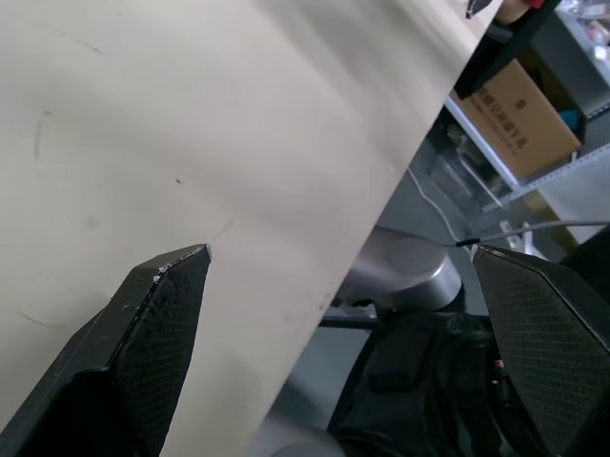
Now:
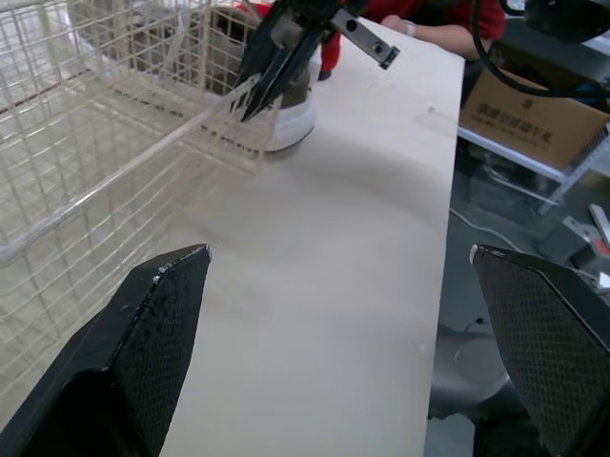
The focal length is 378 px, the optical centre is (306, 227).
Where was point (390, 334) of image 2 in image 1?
[361, 135]
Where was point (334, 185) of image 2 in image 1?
out of view
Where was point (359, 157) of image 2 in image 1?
out of view
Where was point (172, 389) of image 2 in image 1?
on the gripper
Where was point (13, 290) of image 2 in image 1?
out of view
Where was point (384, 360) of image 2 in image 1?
[347, 150]
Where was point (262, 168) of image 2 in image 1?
out of view
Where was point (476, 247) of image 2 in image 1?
on the gripper
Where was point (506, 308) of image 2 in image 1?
on the gripper
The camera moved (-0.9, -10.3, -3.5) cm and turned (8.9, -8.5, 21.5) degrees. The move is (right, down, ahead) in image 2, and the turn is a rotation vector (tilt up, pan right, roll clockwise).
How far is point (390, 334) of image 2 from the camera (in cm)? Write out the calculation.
Same point in image 1: (361, 135)
Lens distortion: small
Without the rotation = (361, 135) rotated by (-8.9, 8.5, -21.5) degrees = (389, 169)
Disparity in y = 169 - 334 = -165 px
Pixels from centre = 169 - 227 = -58 px
Depth = (focal length * move down - pixels from centre * move ahead) / disparity = (378 * (-10.3) - (-58) * (-3.5)) / (-165) = (-3893.4 - 203) / (-165) = -4096.4 / (-165) = 24.8 cm
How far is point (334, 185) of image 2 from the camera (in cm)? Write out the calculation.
Same point in image 1: out of view, so can't triangulate
Depth by eye ~ 33.6 cm
